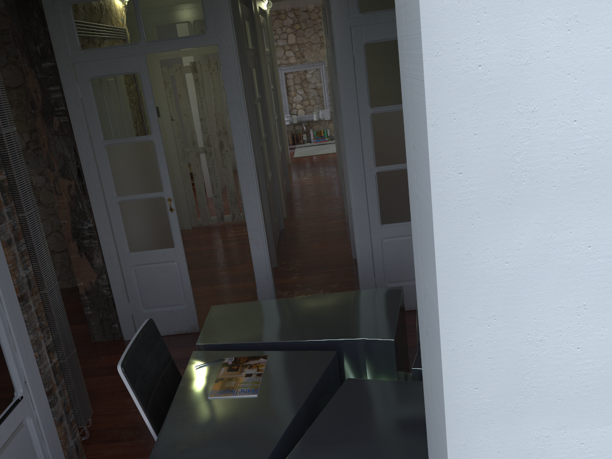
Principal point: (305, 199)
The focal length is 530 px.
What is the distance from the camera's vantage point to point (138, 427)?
3220 mm

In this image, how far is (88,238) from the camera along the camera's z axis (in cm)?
408

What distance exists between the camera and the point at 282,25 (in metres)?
11.6

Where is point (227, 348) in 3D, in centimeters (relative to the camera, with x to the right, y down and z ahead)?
(-41, 78, 276)

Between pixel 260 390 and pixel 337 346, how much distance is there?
505mm

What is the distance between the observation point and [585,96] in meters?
0.90

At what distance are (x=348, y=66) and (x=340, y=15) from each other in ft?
1.11

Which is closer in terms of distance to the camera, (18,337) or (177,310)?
(18,337)

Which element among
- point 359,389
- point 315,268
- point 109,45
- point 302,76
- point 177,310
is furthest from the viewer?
point 302,76

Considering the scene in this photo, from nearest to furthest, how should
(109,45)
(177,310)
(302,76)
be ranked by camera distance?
(109,45) < (177,310) < (302,76)

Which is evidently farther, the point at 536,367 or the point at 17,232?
the point at 17,232

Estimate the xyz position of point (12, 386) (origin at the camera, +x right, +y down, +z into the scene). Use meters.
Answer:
(-2.13, 1.35, 3.83)

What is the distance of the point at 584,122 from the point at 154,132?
3.34 metres

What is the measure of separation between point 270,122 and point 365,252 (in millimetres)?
3058

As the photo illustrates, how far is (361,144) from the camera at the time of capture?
3.85 meters

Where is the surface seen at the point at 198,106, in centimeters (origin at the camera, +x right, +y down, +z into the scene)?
(-134, -117, 662)

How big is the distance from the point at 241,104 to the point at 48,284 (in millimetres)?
1785

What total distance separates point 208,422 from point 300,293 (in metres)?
2.59

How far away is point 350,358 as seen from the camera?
2673 mm

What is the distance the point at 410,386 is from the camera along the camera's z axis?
2218mm

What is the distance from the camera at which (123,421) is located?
3293 mm

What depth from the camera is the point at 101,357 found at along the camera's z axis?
4083mm

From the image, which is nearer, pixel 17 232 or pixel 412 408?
pixel 412 408
